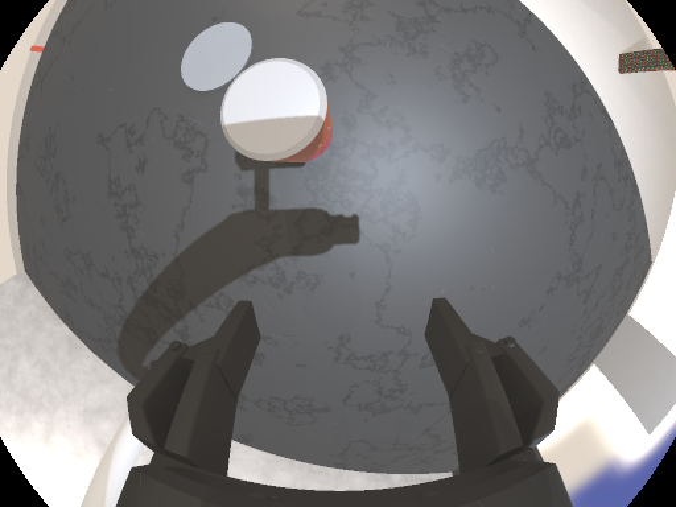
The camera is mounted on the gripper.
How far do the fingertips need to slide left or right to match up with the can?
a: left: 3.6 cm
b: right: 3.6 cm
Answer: a
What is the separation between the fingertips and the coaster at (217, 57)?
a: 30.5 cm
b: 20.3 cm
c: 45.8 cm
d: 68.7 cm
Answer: a
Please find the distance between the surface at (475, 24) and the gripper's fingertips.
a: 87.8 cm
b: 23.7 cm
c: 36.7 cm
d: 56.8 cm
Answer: c
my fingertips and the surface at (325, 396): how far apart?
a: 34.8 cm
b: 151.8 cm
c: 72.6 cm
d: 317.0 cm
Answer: a
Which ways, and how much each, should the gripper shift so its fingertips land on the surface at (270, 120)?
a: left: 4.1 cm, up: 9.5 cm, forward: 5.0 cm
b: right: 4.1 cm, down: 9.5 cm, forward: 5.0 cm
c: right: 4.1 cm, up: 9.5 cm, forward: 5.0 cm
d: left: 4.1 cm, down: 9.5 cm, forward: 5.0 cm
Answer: a
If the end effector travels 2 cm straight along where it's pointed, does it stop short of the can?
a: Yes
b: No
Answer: a
